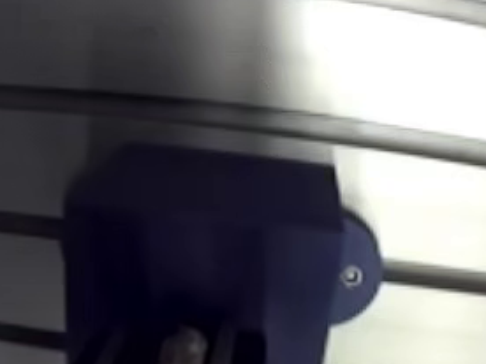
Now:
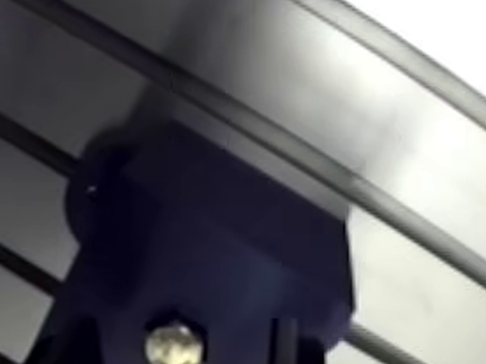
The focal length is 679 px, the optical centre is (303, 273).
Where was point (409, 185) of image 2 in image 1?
[385, 103]
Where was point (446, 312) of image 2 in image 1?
[484, 212]
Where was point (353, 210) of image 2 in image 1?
[337, 150]
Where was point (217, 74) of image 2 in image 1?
[157, 83]
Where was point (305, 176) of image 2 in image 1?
[283, 140]
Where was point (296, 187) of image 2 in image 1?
[280, 153]
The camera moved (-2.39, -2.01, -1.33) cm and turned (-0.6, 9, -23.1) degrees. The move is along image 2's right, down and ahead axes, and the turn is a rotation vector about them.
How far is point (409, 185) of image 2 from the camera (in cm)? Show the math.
Same point in image 1: (385, 103)
Lens distortion: too large to triangulate
Estimated depth: about 24.4 cm
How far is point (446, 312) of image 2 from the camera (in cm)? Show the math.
Same point in image 1: (484, 212)
Lens distortion: too large to triangulate
Estimated depth: about 26.4 cm
